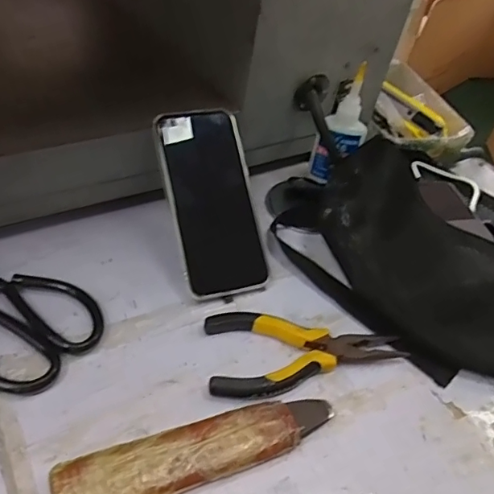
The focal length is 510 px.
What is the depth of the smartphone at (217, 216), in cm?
44.1
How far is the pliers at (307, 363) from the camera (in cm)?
39.2
